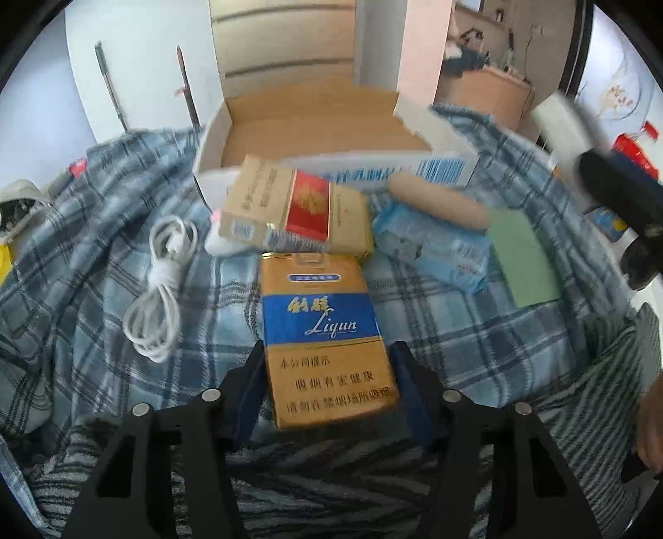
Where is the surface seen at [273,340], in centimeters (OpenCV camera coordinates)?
(-2.4, 2.5, 10.2)

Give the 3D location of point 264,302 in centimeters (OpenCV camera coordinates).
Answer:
(-3.0, 1.0, 11.1)

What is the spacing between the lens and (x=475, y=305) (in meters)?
0.149

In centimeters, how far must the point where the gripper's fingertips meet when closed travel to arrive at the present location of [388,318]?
3.8

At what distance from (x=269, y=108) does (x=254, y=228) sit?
24.2 centimetres

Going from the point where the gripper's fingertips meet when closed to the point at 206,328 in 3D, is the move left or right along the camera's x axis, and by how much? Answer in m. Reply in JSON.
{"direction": "left", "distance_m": 0.071}

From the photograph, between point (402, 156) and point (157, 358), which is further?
point (402, 156)

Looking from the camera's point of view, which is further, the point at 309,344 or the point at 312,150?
the point at 312,150

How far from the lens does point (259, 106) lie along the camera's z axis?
26.2 centimetres

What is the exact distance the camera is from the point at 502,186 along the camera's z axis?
22.8 centimetres

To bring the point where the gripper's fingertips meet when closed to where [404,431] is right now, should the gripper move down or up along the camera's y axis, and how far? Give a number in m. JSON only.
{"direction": "down", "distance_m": 0.033}

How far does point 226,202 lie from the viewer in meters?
0.119

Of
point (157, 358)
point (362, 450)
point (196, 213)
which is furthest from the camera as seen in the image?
point (196, 213)

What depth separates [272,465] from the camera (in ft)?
0.266

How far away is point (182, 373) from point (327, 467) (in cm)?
9.4

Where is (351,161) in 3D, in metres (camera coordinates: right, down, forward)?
(0.014, -0.087, 0.174)

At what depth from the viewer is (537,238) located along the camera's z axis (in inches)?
7.22

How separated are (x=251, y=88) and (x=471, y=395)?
1.069m

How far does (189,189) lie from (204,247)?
0.102 meters

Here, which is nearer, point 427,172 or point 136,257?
point 136,257

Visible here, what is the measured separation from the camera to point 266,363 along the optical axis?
0.097 metres

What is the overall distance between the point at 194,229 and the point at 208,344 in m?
0.099

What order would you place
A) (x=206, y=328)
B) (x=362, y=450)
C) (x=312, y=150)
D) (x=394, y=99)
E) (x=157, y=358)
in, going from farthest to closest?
(x=394, y=99) → (x=312, y=150) → (x=206, y=328) → (x=157, y=358) → (x=362, y=450)

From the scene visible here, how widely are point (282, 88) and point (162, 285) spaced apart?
0.275 metres

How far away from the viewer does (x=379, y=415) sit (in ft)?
0.369

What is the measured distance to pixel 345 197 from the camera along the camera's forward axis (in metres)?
0.161

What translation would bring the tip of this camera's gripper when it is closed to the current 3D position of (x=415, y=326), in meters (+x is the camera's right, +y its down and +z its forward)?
(0.049, -0.008, 0.011)
